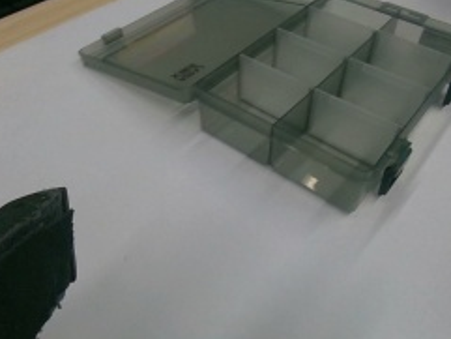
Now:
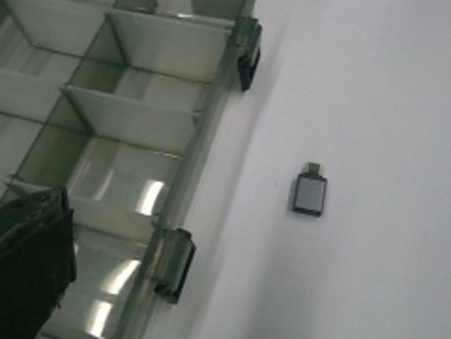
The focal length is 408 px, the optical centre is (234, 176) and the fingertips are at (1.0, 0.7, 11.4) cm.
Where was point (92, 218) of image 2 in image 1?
[342, 128]
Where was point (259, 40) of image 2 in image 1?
out of view
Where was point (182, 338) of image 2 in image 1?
[381, 218]
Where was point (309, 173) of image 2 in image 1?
out of view
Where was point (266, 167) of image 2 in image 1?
out of view
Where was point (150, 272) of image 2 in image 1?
[392, 152]
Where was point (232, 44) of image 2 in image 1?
out of view
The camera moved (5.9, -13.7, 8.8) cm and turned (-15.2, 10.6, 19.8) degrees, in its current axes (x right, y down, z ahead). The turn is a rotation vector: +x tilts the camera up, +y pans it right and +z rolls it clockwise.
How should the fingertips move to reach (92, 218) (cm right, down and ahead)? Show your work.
In image 1: (342, 128)
Lens distortion: small
Corrected for the turn = (342, 128) rotated by (15.2, -10.6, -19.8) degrees = (228, -7)
Parallax in y = -7 - 218 = -225 px
Pixels from centre = -7 - 176 = -183 px
Depth = (focal length * move down - pixels from centre * move ahead) / parallax = (408 * (-13.7) - (-183) * 8.8) / (-225) = (-5589.6 - (-1610.4)) / (-225) = -3979.2 / (-225) = 17.7 cm
Right of the camera = (x - centre x) * depth / focal length = (92 - 234) * 17.7 / 408 = -6.2 cm
Down from the camera = (y - centre y) * depth / focal length = (218 - 176) * 17.7 / 408 = 1.8 cm
From the fingertips = (right, down, depth) - fingertips = (-6.2, 1.8, 17.7) - (1.0, 0.7, 11.4) = (-7.2, 1.1, 6.3) cm
Between the fingers? no
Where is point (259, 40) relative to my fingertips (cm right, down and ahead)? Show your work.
In image 1: out of view, so can't triangulate
Depth by eye: about 21.2 cm
Right of the camera = (x - centre x) * depth / focal length = (259 - 234) * 21.2 / 408 = 1.3 cm
Down from the camera = (y - centre y) * depth / focal length = (40 - 176) * 21.2 / 408 = -7.1 cm
From the fingertips = (right, down, depth) - fingertips = (1.3, -7.1, 21.2) - (1.0, 0.7, 11.4) = (0.3, -7.8, 9.8) cm
Between the fingers? no
